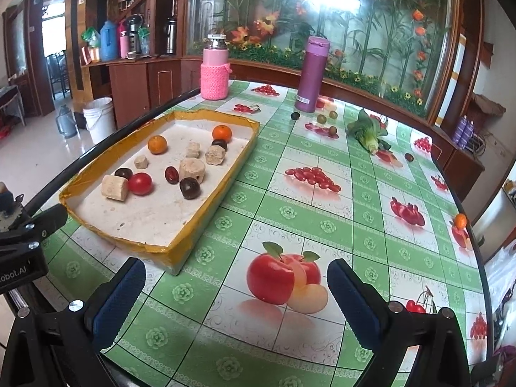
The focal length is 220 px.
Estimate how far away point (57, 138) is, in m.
1.807
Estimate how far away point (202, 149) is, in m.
0.366
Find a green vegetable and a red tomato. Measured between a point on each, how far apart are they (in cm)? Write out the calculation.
Green vegetable: at (370, 135), depth ≈ 43.0 cm
Red tomato: at (140, 184), depth ≈ 26.6 cm
Gap across the image ≈ 45.9 cm
Depth gap = 43.0 − 26.6 = 16.4 cm
Distance = √(gap across the image² + depth gap²) = √(45.9² + 16.4²) = 48.7 cm
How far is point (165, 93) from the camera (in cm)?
143.2
